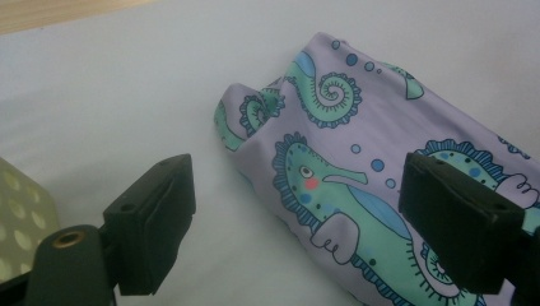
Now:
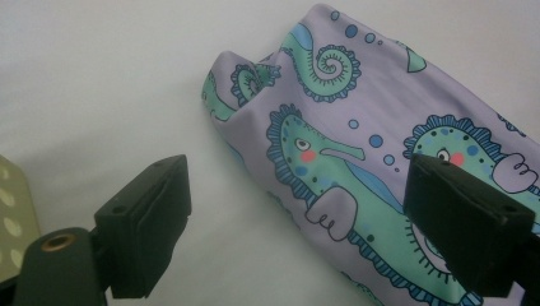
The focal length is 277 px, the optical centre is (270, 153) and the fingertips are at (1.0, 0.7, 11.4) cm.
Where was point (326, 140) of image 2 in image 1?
[329, 167]
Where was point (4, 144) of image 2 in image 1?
[32, 168]
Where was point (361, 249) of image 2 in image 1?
[364, 272]
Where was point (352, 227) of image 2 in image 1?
[354, 252]
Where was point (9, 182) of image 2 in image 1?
[39, 206]
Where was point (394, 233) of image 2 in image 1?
[395, 257]
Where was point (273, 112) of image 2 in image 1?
[278, 143]
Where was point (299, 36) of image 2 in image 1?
[303, 64]
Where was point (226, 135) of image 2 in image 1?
[236, 163]
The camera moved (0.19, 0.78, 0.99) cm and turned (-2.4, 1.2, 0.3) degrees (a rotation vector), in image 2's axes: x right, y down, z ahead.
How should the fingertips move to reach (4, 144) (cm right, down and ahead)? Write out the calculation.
In image 1: (32, 168)
Lens distortion: small
Without the rotation = (32, 168) rotated by (2.4, -1.2, -0.3) degrees = (22, 158)
Disparity in x = 22 − 4 = 18 px
Pixels from centre = 22 − 270 = -248 px
Depth = (focal length × move right − pixels from centre × move ahead) ÷ disparity = (277 × 0.19 − (-248) × 0.99) ÷ 18 = (52.63 − (-245.52)) ÷ 18 = 298.15 ÷ 18 = 16.6 cm
Right of the camera ≈ -16.1 cm
Down from the camera ≈ -0.5 cm
From the fingertips = (right, down, depth) − fingertips = (-16.1, -0.5, 16.6) − (1.0, 0.7, 11.4) = (-17.1, -1.2, 5.2) cm
Is that point where the fingertips would close? no
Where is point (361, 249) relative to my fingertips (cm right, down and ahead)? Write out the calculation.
In image 1: (364, 272)
Lens distortion: small
Without the rotation = (364, 272) rotated by (2.4, -1.2, -0.3) degrees = (357, 257)
Disparity in y = 257 − 249 = 8 px, too small to triangulate
Depth by eye ≈ 13.4 cm
Right of the camera = (x − centre x) × depth ÷ focal length = (361 − 270) × 13.4 ÷ 277 = 4.4 cm
Down from the camera = (y − centre y) × depth ÷ focal length = (249 − 153) × 13.4 ÷ 277 = 4.6 cm
From the fingertips = (right, down, depth) − fingertips = (4.4, 4.6, 13.4) − (1.0, 0.7, 11.4) = (3.4, 3.9, 2.0) cm
Is that point where the fingertips would close? no
